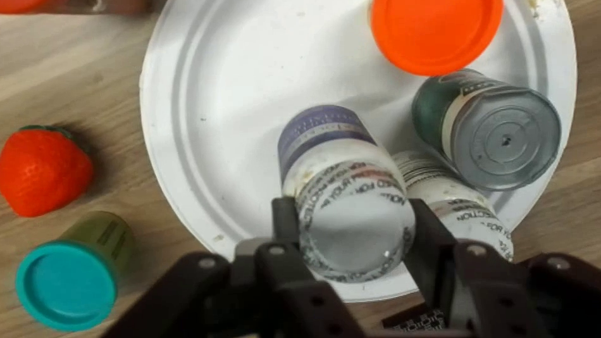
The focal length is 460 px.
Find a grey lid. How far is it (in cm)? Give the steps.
Location: (506, 132)
Edges: (452, 138), (560, 138)
Size in pixels = 560 − 452 = 108 px
Real size ≈ 4.5 cm
Depth = focal length × real size ÷ size in pixels = 460 × 4.5 ÷ 108 = 19.2 cm
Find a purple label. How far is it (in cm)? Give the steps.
Location: (326, 123)
Edges: (278, 151), (359, 119)
Size in pixels = √((359 − 278)² + (151 − 119)²) = 87 px
Real size ≈ 3.7 cm
Depth = focal length × real size ÷ size in pixels = 460 × 3.7 ÷ 87 = 19.6 cm
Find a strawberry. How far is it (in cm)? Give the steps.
Location: (45, 173)
Edges: (3, 195), (77, 143)
Size in pixels = √((77 − 3)² + (195 − 143)²) = 90 px
Real size ≈ 4.4 cm
Depth = focal length × real size ÷ size in pixels = 460 × 4.4 ÷ 90 = 22.5 cm
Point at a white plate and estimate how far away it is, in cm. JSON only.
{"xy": [264, 52], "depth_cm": 24.5}
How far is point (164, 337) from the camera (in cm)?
9.2
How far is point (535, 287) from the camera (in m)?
0.117
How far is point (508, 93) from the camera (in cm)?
18.6
